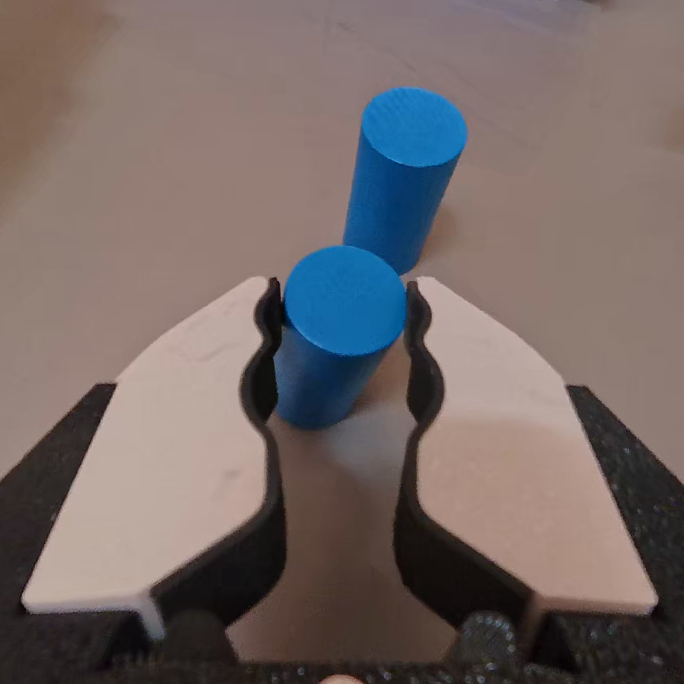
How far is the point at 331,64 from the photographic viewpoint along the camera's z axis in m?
0.246

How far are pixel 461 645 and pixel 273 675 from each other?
0.019 m

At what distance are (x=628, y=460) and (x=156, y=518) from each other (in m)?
0.065

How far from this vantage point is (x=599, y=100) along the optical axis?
0.252 m

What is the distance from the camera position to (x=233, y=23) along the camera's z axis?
0.251 metres

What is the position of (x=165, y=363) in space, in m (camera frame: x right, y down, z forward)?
(-0.031, 0.004, 0.097)

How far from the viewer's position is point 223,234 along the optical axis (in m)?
0.206

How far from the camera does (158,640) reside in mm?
66

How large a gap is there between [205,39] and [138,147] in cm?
6.6

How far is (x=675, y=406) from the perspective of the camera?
19.4 centimetres

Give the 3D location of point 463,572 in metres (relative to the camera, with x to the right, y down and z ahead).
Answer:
(0.015, 0.028, 0.068)

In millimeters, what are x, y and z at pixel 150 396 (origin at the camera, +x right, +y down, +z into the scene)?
(-31, 9, 90)

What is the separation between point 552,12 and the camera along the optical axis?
275mm

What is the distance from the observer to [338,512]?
17.0cm

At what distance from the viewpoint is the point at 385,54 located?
252 millimetres
